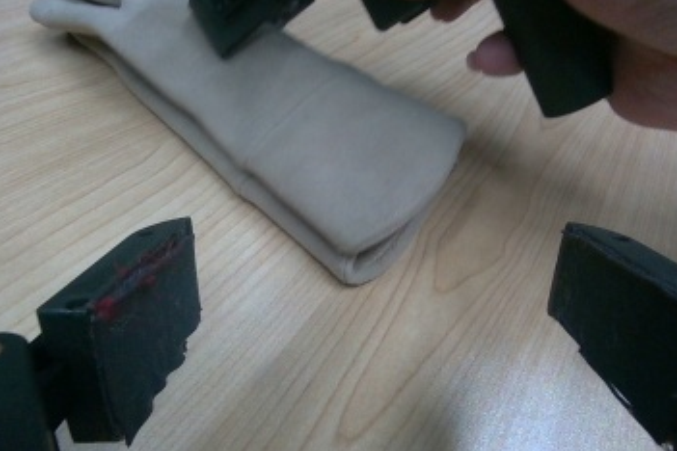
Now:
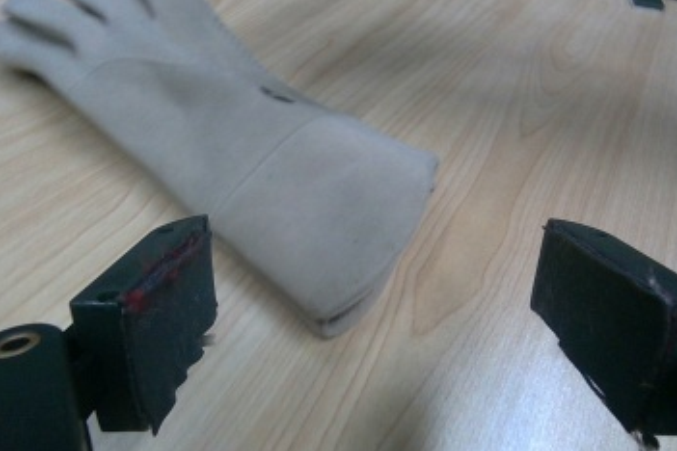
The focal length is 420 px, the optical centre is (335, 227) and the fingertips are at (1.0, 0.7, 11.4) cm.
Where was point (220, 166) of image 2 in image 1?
[258, 108]
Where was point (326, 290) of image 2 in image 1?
[356, 224]
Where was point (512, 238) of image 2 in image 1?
[533, 214]
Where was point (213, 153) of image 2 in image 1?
[251, 96]
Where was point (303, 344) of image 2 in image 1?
[327, 288]
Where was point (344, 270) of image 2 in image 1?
[374, 207]
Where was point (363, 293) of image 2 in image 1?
[393, 229]
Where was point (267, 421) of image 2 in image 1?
[287, 356]
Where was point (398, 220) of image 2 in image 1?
[430, 166]
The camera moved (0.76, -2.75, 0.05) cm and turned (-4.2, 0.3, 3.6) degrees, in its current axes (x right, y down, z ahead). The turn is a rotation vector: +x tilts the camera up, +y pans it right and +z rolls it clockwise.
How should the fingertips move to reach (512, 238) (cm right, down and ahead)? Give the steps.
Match in image 1: (533, 214)
Lens distortion: small
Corrected for the turn = (533, 214) rotated by (4.2, -0.3, -3.6) degrees = (529, 171)
Parallax in y = 171 − 238 = -67 px
Pixels from centre = 171 − 227 = -56 px
Depth = (focal length × move down − pixels from centre × move ahead) ÷ parallax = (420 × (-2.75) − (-56) × 0.05) ÷ (-67) = (-1155 − (-2.8)) ÷ (-67) = -1152.2 ÷ (-67) = 17.2 cm
Right of the camera = (x − centre x) × depth ÷ focal length = (512 − 335) × 17.2 ÷ 420 = 7.2 cm
Down from the camera = (y − centre y) × depth ÷ focal length = (238 − 227) × 17.2 ÷ 420 = 0.5 cm
From the fingertips = (right, down, depth) − fingertips = (7.2, 0.5, 17.2) − (1.0, 0.7, 11.4) = (6.2, -0.2, 5.8) cm
If I closed now, would that point be between the fingertips? no
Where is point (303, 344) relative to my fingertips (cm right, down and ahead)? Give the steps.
Match in image 1: (327, 288)
Lens distortion: small
Corrected for the turn = (327, 288) rotated by (4.2, -0.3, -3.6) degrees = (328, 257)
Parallax in y = 257 − 344 = -87 px
Pixels from centre = 257 − 227 = 30 px
Depth = (focal length × move down − pixels from centre × move ahead) ÷ parallax = (420 × (-2.75) − 30 × 0.05) ÷ (-87) = (-1155 − 1.5) ÷ (-87) = -1156.5 ÷ (-87) = 13.3 cm
Right of the camera = (x − centre x) × depth ÷ focal length = (303 − 335) × 13.3 ÷ 420 = -1.0 cm
Down from the camera = (y − centre y) × depth ÷ focal length = (344 − 227) × 13.3 ÷ 420 = 3.7 cm
From the fingertips = (right, down, depth) − fingertips = (-1.0, 3.7, 13.3) − (1.0, 0.7, 11.4) = (-2.0, 3.0, 1.9) cm
If I closed now, would that point be between the fingertips? no
